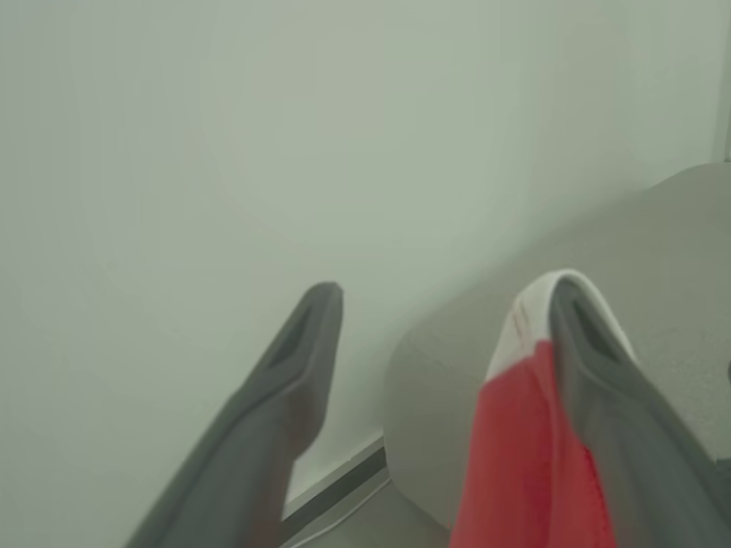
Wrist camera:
The camera depth at the surface at (80, 89) is 50.2 centimeters.
The surface at (204, 291) and the surface at (161, 21) sit about 29.2 centimeters from each other.
The distance from the camera to the surface at (87, 5) comes out to 48.3 centimeters.
